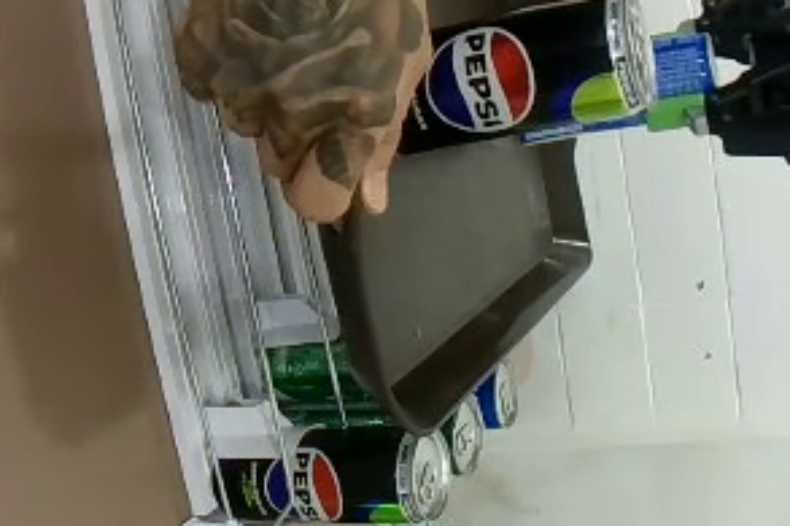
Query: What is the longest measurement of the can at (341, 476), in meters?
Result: 0.136
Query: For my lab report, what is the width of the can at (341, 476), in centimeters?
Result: 5.2
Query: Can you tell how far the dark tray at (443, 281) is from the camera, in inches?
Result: 23.0
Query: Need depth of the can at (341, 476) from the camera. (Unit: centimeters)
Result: 53.3
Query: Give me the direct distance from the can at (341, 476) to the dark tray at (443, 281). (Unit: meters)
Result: 0.135
